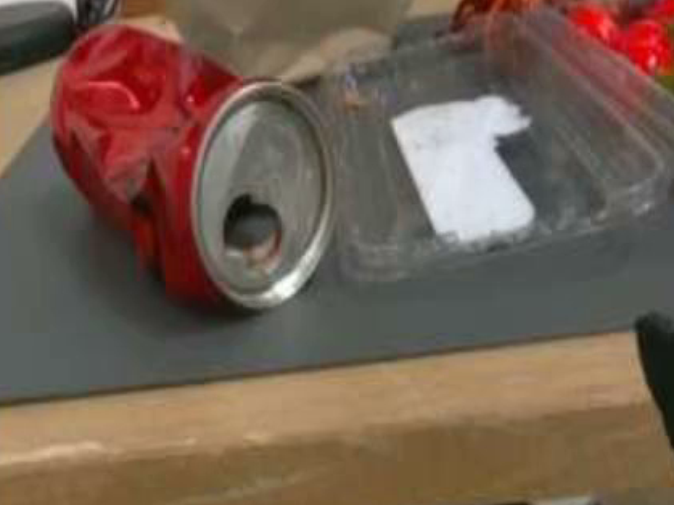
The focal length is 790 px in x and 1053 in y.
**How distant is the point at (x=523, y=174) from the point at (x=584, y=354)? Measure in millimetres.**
92 mm

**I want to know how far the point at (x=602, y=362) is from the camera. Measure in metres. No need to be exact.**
0.21 m

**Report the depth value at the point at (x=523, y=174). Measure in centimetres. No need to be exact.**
30 cm

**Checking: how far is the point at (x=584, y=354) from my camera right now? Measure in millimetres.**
217 mm

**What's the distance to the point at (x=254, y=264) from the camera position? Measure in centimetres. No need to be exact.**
25 cm

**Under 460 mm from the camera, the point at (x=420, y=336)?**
yes

